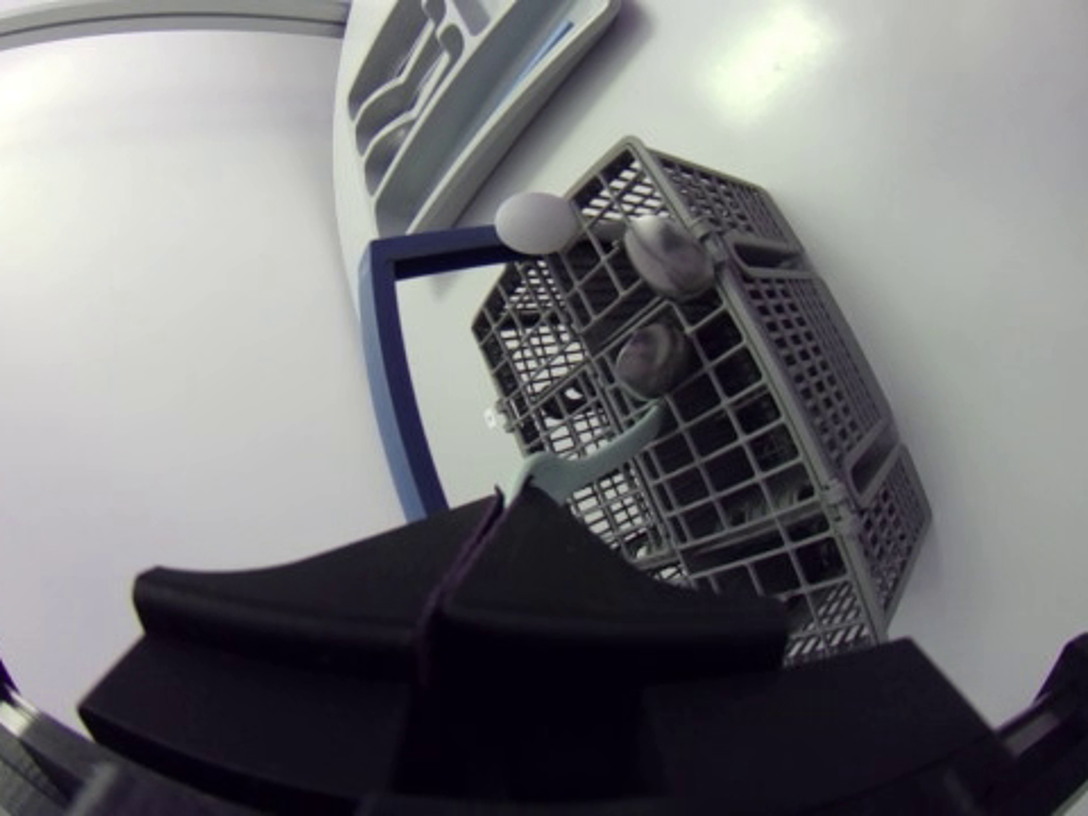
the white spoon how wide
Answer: 2.6 centimeters
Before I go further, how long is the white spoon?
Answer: 3.8 centimeters
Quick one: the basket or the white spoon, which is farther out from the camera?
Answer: the white spoon
